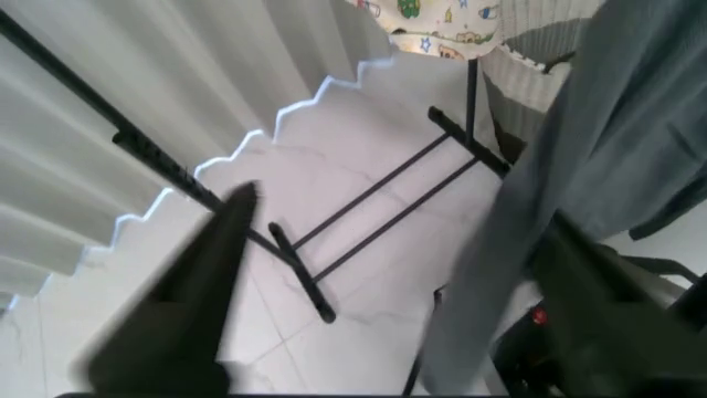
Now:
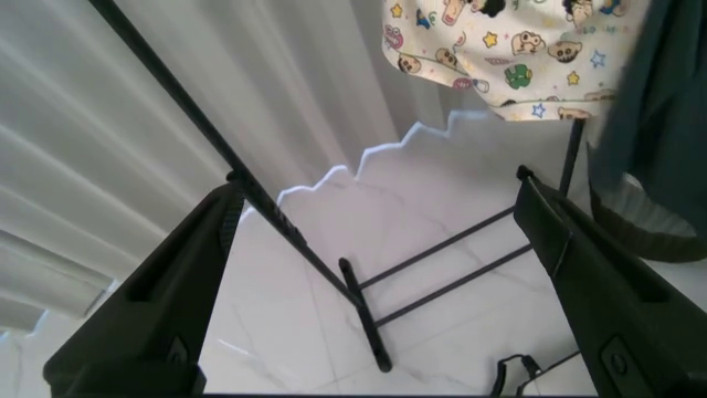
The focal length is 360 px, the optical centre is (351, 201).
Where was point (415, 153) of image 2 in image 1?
[330, 108]
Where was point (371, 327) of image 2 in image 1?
[310, 284]
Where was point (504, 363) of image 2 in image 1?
[439, 292]
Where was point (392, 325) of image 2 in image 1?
[330, 277]
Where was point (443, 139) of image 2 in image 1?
[355, 91]
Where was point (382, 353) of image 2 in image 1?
[324, 305]
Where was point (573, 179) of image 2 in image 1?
[478, 113]
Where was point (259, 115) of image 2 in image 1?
[153, 83]
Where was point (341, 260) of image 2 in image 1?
[271, 224]
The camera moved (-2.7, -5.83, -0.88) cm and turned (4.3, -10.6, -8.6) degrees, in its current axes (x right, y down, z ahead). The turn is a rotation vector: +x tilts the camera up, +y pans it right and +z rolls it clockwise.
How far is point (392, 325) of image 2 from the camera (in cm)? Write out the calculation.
Same point in image 1: (330, 277)
Lens distortion: small
Corrected for the turn = (330, 277) rotated by (-4.3, 10.6, 8.6) degrees = (383, 307)
Disparity in y = 307 − 325 = -18 px
Pixels from centre = 307 − 201 = 106 px
Depth = (focal length × move down − pixels from centre × move ahead) / disparity = (360 × (-5.83) − 106 × (-0.88)) / (-18) = (-2098.8 − (-93.28)) / (-18) = -2005.52 / (-18) = 111.4 cm
